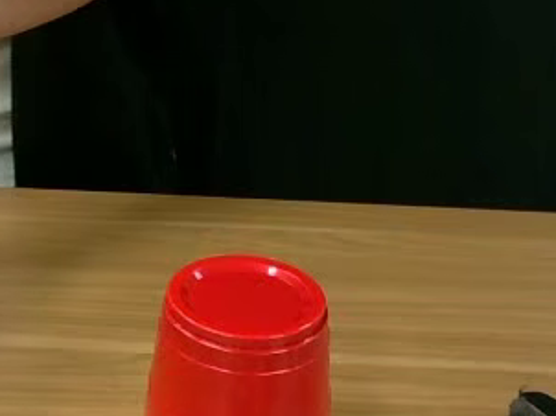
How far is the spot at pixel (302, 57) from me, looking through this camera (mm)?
The camera is 885 millimeters from the spot at pixel (302, 57).
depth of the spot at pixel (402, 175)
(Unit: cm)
Close to 98.9 centimeters.
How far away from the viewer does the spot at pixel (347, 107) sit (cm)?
Approximately 92.7 centimeters.
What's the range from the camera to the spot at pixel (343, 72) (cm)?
Somewhere near 90.5 centimeters.
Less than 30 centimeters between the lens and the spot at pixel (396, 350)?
no
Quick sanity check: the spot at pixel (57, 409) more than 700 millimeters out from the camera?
no
